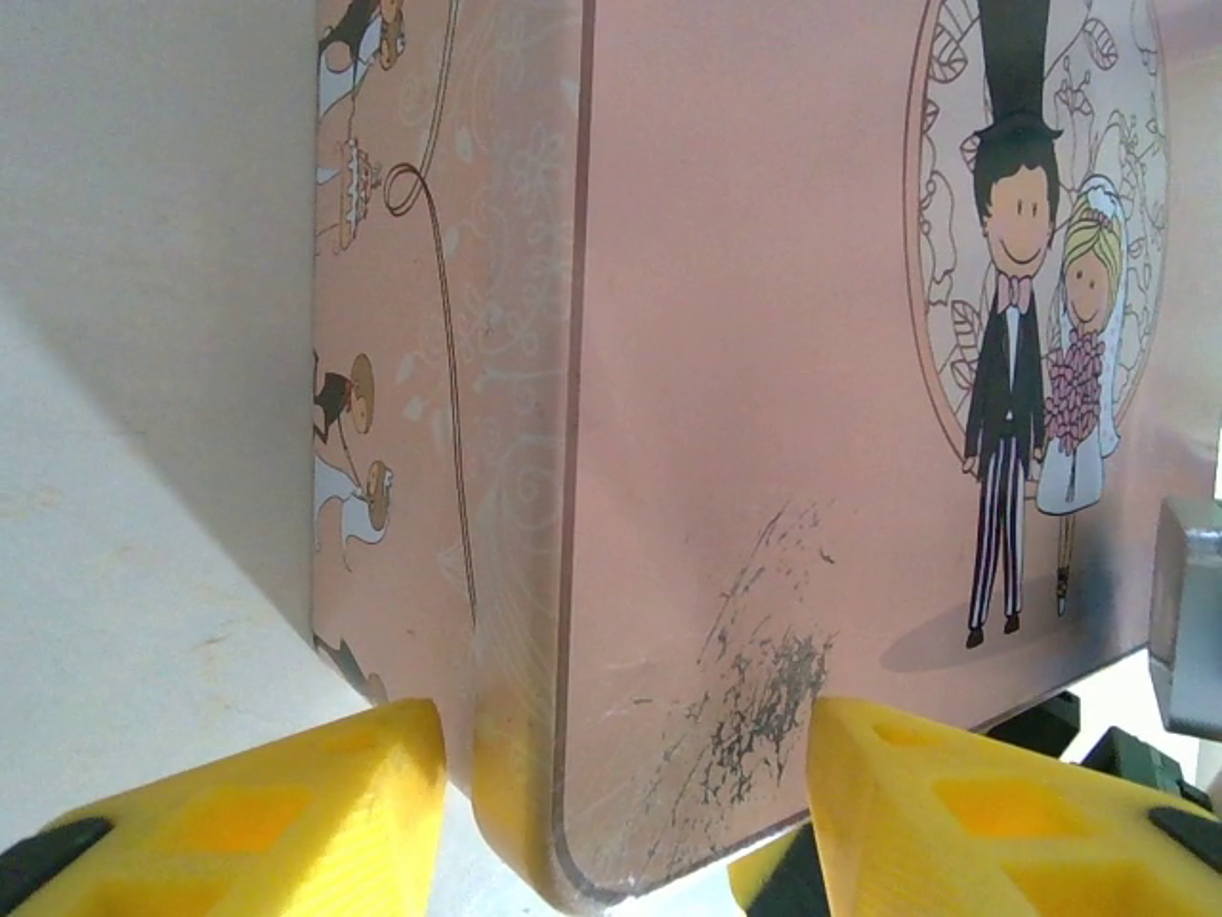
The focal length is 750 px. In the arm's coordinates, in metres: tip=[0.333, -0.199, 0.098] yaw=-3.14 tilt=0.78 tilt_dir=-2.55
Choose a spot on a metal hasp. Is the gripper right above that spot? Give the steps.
Metal hasp: pixel (1186, 602)
Going straight down, the gripper lands at: (625, 732)
Error right in the image ≈ 0.128 m
Error up in the image ≈ 0.000 m
Image right, in the arm's axes = (cos(yaw), sin(yaw)) = (cos(-3.14), sin(-3.14)) = (-1.000, -0.002)
Image up, in the arm's axes = (-sin(yaw), cos(yaw)) = (0.002, -1.000)
Move = error right × image right + error up × image up = 0.128 × (-1.000, -0.002) + 0.000 × (0.002, -1.000) = (-0.128, 0.000) m
Goal = tip + move = (0.333, -0.199) + (-0.128, 0.000) = (0.205, -0.199) m
Length of the move = √((-0.128)² + 0.000²) = 0.128 m
Lined up (within 0.02 m)? 0.128 ≥ 0.02, so no
